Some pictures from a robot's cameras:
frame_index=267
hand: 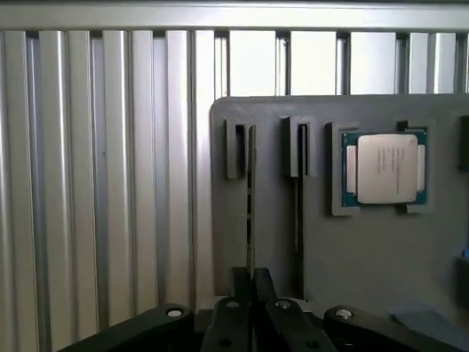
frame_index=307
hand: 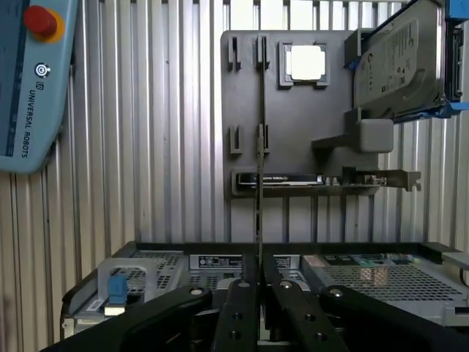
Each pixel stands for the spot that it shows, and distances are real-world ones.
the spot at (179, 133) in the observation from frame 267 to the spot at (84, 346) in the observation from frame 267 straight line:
6.3 inches.
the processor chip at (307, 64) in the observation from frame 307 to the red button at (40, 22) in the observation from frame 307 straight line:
12.0 inches.
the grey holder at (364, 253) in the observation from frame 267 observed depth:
9.0 inches.
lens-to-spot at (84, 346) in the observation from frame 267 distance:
3.2 inches.
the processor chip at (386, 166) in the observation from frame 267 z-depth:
8.4 inches.
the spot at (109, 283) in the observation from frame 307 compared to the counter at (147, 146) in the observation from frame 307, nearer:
The spot at (109, 283) in the observation from frame 307.
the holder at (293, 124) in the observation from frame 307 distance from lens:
14.8 inches.
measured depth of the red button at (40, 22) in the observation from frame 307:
12.0 inches.
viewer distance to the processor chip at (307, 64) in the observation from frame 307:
14.2 inches.
